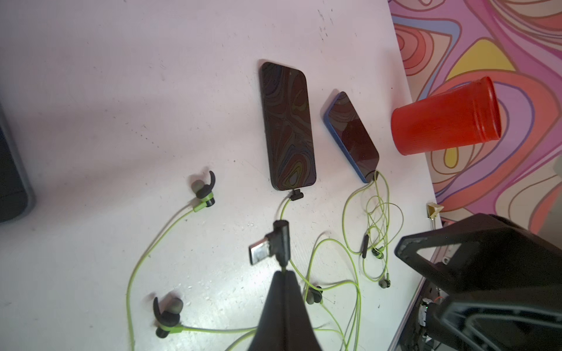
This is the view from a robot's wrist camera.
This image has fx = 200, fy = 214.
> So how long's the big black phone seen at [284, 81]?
Physically, the big black phone seen at [284, 81] is about 5.9 inches in length.
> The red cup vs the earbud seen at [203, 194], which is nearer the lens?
Between the earbud seen at [203, 194] and the red cup, the nearer to the camera turns out to be the earbud.
